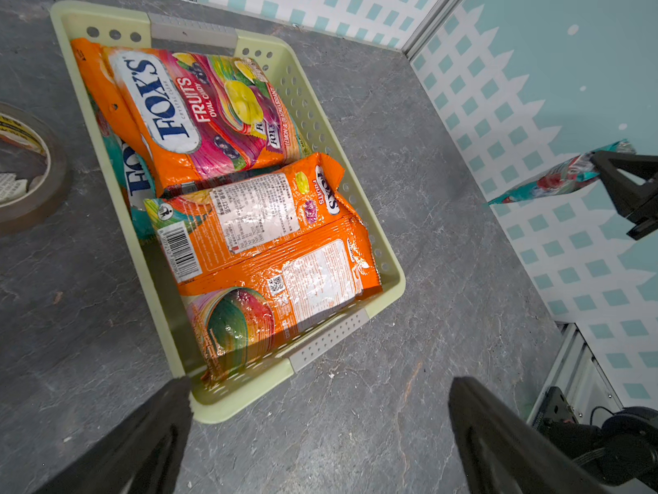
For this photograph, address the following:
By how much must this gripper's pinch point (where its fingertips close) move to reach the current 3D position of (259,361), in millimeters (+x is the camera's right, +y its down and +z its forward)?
(-50, 35, 117)

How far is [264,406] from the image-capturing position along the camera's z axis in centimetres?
25.0

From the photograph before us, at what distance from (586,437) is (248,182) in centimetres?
51.7

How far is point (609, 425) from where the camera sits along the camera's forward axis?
0.37 metres

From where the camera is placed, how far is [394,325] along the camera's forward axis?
0.36m

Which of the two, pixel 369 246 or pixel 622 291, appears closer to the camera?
pixel 369 246

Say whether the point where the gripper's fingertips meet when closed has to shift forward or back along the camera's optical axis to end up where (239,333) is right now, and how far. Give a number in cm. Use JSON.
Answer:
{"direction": "forward", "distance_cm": 10.5}

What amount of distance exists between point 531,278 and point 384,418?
22.12 inches

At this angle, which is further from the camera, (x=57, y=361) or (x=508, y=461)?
(x=57, y=361)

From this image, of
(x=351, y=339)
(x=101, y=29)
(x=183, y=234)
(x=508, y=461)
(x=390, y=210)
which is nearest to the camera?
(x=508, y=461)

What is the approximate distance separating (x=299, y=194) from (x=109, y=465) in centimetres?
18.7

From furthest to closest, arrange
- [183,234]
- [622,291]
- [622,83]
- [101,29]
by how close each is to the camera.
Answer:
[622,291] → [622,83] → [101,29] → [183,234]

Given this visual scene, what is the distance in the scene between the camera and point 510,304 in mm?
528

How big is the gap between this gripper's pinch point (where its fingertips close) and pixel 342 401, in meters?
0.22

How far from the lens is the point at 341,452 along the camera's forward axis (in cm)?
27.1

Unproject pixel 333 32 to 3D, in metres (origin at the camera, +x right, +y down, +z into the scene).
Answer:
(0.008, -0.434, 0.586)

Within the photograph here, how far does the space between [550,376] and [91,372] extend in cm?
65.7

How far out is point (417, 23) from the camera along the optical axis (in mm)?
685

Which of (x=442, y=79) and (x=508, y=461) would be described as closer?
(x=508, y=461)

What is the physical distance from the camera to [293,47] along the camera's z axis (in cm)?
45.8

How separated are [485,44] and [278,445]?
81.7 centimetres

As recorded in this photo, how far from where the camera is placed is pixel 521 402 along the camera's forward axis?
0.44m

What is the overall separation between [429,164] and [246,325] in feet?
1.60

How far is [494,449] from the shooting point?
0.250 feet

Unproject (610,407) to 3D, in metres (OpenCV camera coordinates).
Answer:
(0.544, 0.291, 0.568)

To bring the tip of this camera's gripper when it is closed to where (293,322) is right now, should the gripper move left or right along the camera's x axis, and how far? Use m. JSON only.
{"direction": "left", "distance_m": 0.024}

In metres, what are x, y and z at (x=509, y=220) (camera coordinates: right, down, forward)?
(0.429, -0.059, 0.678)
